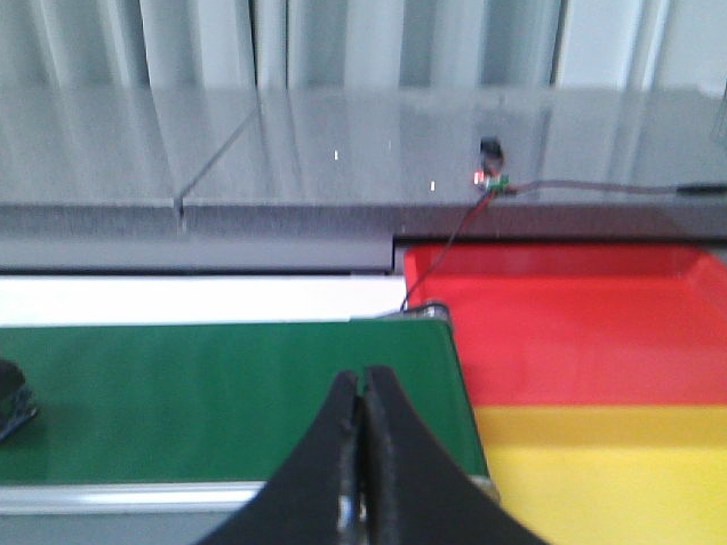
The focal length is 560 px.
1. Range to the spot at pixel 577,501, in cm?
37.1
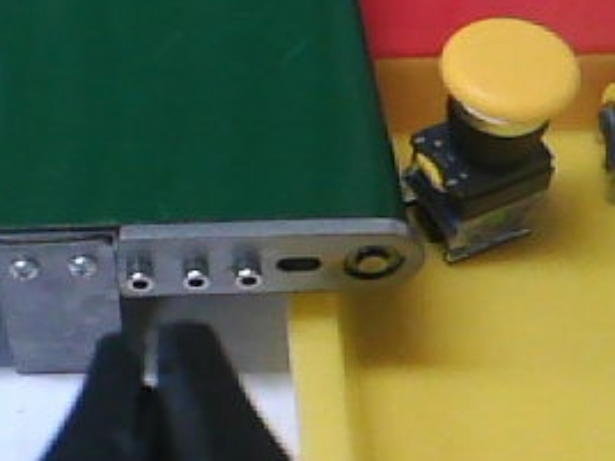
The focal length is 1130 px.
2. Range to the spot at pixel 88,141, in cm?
30.6
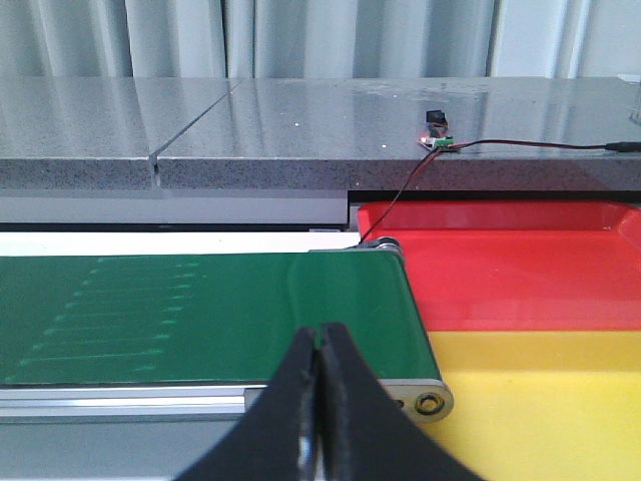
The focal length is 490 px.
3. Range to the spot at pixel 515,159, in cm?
54.9
